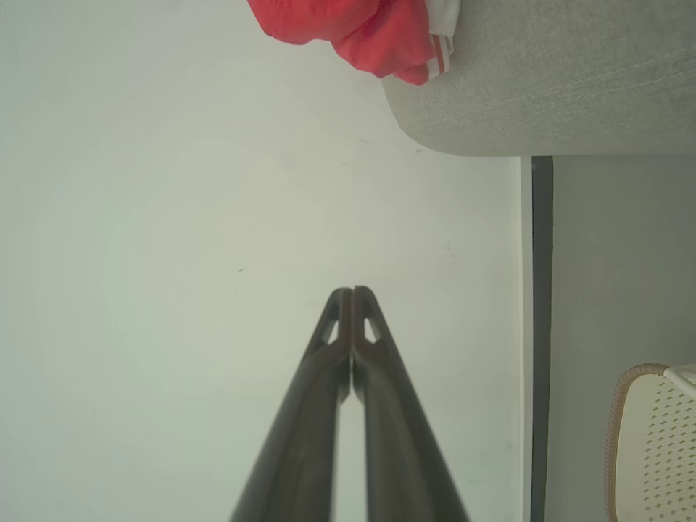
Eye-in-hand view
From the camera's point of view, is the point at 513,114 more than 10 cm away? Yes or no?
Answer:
Yes.
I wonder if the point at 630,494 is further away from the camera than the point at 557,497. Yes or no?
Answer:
No.
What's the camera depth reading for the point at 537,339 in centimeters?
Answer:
68.7 cm.
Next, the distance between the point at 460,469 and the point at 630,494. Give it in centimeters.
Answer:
39.6 cm.
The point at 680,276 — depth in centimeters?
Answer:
41.0 cm.
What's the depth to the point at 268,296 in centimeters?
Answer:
61.9 cm.
